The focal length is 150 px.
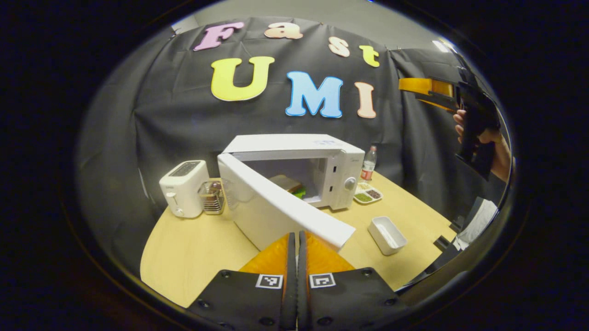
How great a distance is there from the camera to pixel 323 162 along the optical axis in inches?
19.84

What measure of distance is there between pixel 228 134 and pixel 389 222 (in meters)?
0.847

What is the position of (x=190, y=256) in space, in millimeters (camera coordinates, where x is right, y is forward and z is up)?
(-305, 270, -293)

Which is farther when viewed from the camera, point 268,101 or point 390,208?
point 268,101

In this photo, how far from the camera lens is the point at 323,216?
16.1 centimetres

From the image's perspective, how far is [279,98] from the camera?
714 millimetres

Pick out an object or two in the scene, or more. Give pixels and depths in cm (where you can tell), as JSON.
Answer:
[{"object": "white toaster", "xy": [181, 188], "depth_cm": 38.0}, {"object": "bottle", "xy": [368, 163], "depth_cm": 70.2}, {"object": "wire basket", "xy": [211, 197]}, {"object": "white rectangular tub", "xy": [387, 234]}, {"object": "divided dish", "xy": [366, 195], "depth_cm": 62.7}, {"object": "sandwich", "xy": [287, 184], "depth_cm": 56.4}]

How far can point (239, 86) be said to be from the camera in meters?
0.625

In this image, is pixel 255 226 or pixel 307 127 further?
pixel 307 127

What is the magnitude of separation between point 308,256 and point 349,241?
1.235 ft

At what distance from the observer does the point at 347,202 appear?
533mm

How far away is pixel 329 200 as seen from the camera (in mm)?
541

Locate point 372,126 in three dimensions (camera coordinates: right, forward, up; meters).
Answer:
(0.562, 0.915, 0.343)

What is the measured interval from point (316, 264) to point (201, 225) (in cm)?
49.7

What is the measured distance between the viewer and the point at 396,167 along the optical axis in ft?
3.384

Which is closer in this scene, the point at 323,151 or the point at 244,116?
the point at 323,151

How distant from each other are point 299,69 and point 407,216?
3.355 ft

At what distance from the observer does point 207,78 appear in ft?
1.754
